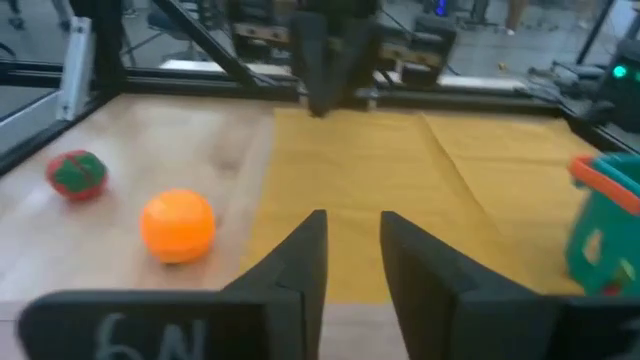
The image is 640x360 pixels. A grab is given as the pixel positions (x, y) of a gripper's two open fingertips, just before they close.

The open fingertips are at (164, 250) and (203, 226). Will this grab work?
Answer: No

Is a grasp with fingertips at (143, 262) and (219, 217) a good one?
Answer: Yes

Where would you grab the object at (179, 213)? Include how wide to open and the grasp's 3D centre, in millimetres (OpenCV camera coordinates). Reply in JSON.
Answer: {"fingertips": [[130, 251], [228, 222]], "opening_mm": 73, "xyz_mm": [-105, 45, 251]}

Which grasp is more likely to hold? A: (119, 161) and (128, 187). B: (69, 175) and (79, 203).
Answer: B

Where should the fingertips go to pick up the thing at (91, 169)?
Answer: [[48, 202], [116, 171]]

